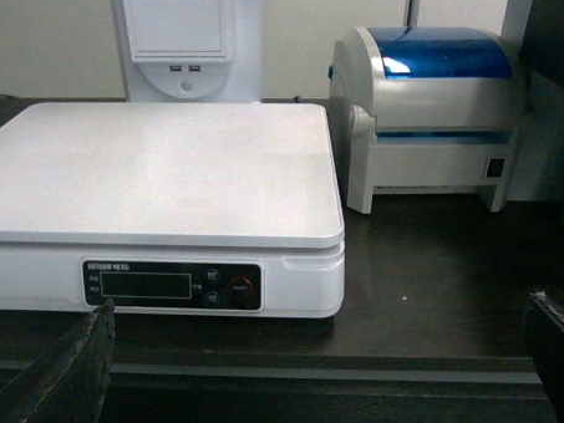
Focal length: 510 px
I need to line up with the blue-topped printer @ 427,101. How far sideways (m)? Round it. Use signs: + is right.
0.14
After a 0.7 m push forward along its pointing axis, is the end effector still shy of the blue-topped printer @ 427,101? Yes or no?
No.
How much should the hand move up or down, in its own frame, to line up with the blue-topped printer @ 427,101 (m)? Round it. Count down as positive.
0.08
